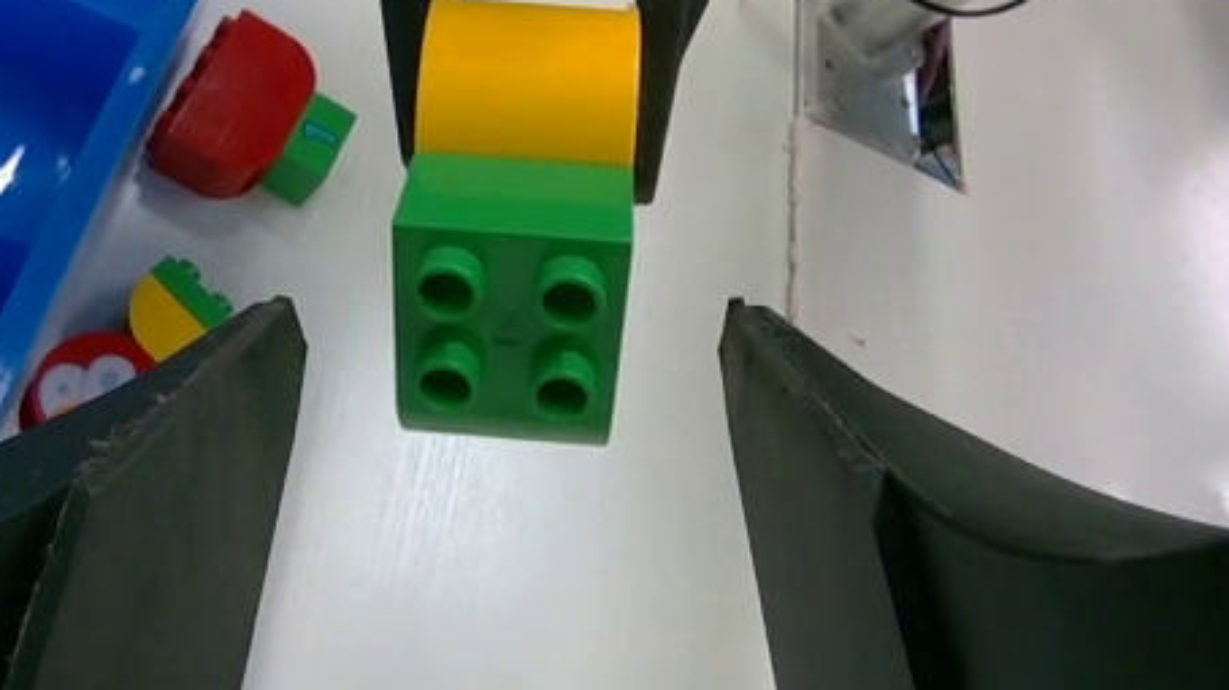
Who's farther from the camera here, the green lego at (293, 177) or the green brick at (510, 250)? Probably the green lego.
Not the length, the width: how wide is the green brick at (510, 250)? About 3.0 cm.
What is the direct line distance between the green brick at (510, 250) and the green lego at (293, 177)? I get 27.9 cm.
